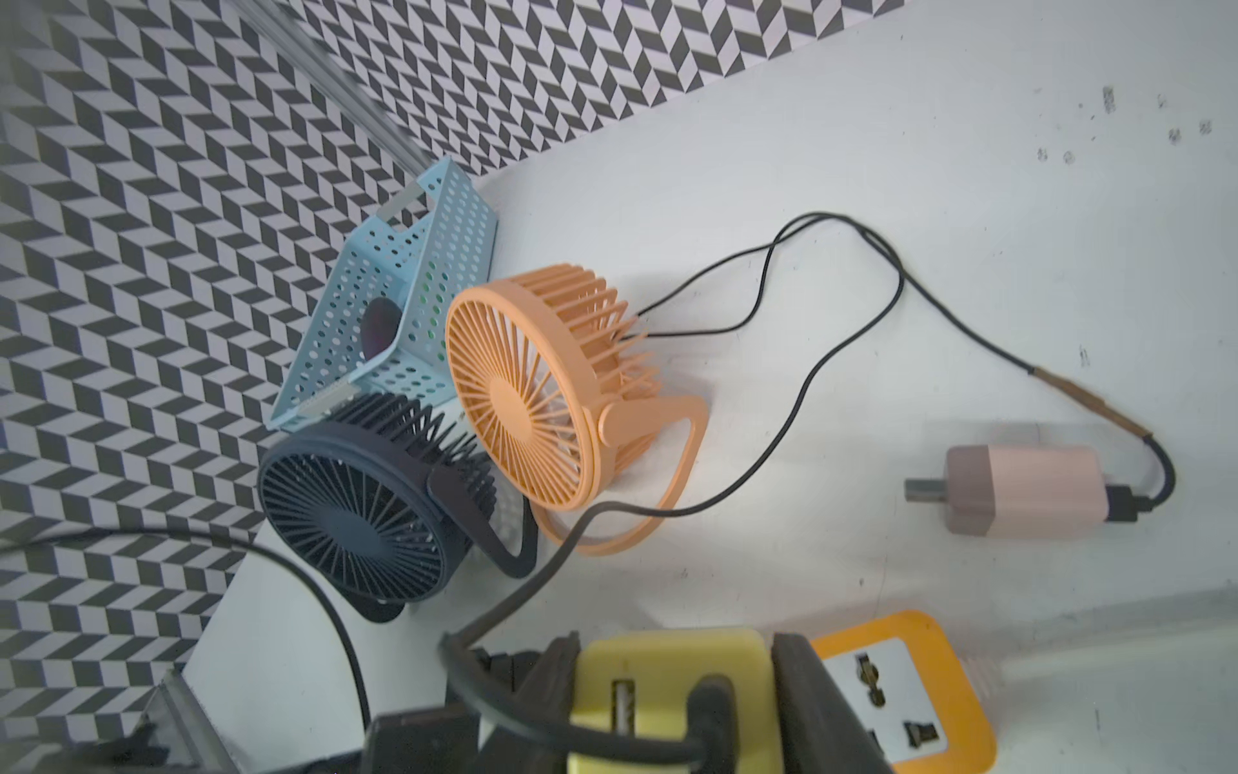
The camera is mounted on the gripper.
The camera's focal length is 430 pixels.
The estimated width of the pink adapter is 4 centimeters.
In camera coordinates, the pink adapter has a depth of 16 centimeters.
